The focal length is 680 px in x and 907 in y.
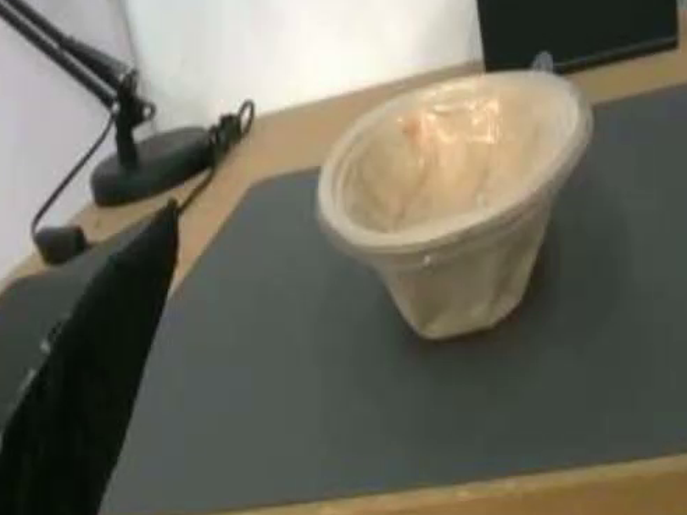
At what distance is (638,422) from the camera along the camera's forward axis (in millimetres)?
289

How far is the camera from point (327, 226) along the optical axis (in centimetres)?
35.4

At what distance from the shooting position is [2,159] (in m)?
1.048

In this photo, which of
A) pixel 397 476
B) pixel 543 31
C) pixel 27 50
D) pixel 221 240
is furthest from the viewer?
pixel 27 50

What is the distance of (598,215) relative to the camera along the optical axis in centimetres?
43.6

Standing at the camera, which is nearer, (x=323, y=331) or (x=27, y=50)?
(x=323, y=331)

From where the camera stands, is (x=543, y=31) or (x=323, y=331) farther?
(x=543, y=31)

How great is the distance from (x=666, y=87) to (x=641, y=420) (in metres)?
0.364

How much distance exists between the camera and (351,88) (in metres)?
0.909

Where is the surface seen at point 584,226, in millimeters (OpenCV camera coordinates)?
(157, -15, 431)

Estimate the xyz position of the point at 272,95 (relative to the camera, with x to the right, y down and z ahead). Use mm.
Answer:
(-94, -167, 936)

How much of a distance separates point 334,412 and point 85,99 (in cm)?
76.4

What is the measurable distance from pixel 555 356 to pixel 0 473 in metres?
0.297

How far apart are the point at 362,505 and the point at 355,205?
13.8cm

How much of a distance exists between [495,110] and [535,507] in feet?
0.739

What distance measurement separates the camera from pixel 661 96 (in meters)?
0.561

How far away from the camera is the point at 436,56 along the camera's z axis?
0.875m

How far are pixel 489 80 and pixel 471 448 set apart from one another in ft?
0.734

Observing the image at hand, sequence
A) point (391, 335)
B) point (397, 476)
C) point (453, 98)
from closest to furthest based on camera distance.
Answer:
1. point (397, 476)
2. point (391, 335)
3. point (453, 98)

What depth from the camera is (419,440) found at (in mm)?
326

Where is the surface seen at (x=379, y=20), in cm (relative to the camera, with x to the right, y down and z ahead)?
(4.8, -23.1, 87.7)

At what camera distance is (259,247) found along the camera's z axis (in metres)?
0.556
